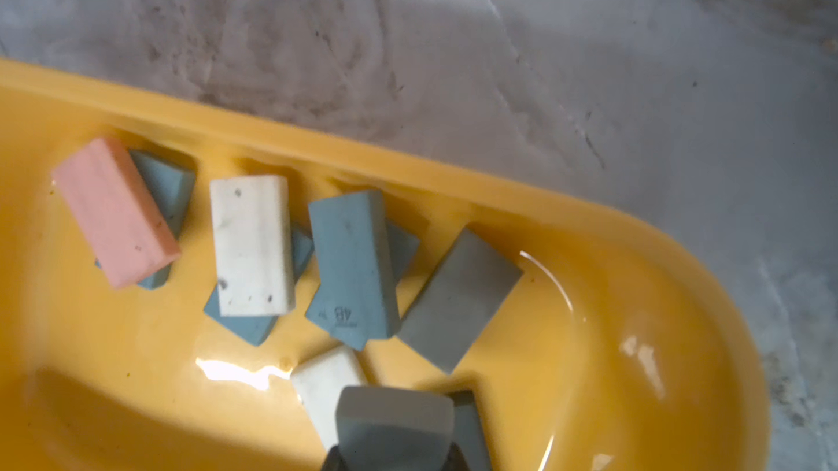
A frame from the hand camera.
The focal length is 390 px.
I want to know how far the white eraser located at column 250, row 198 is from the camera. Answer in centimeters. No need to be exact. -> roughly 13 centimeters
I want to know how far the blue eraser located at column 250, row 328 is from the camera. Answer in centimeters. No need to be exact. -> roughly 14 centimeters
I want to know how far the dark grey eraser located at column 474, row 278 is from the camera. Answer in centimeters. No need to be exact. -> roughly 13 centimeters
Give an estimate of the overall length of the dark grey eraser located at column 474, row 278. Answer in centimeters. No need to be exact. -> roughly 4 centimeters
